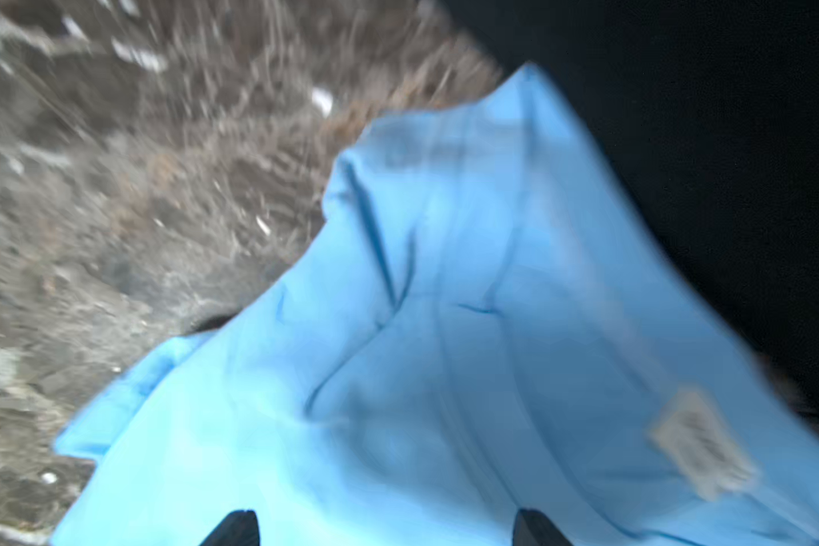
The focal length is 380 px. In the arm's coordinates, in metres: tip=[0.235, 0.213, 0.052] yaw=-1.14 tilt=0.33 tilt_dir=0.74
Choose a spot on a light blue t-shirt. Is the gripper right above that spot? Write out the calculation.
Light blue t-shirt: at (460, 339)
Going straight down, the gripper lands at: (391, 453)
Offset right in the image ≈ 0.022 m
Offset up in the image ≈ 0.035 m
Image right, in the arm's axes = (cos(yaw), sin(yaw)) = (cos(-1.14), sin(-1.14)) = (0.418, -0.909)
Image up, in the arm's axes = (-sin(yaw), cos(yaw)) = (0.909, 0.418)
Move = offset right · image right + offset up · image up = 0.022 · (0.418, -0.909) + 0.035 · (0.909, 0.418) = (0.041, -0.005) m
Goal = tip + move = (0.235, 0.213) + (0.041, -0.005) = (0.276, 0.208) m
Length of the move = √(0.041² + (-0.005)²) = 0.041 m
Lined up (within 0.02 m)? 0.041 ≥ 0.02, so no
